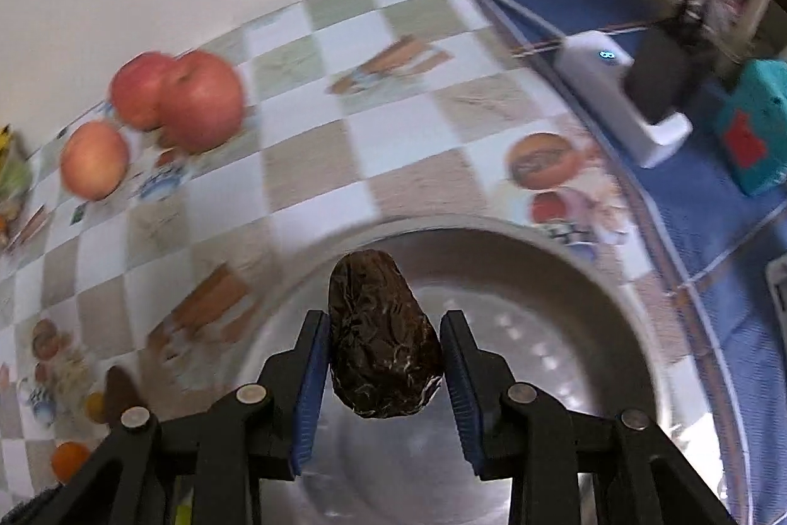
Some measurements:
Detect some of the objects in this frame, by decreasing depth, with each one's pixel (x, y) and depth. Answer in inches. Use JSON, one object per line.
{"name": "red apple", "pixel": [135, 89], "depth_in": 10.9}
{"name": "red apple", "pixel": [94, 159], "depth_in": 10.3}
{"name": "red apple", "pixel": [202, 99], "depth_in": 9.8}
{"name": "white power strip", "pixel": [591, 64], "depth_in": 9.3}
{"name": "black power adapter", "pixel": [675, 56], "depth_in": 6.4}

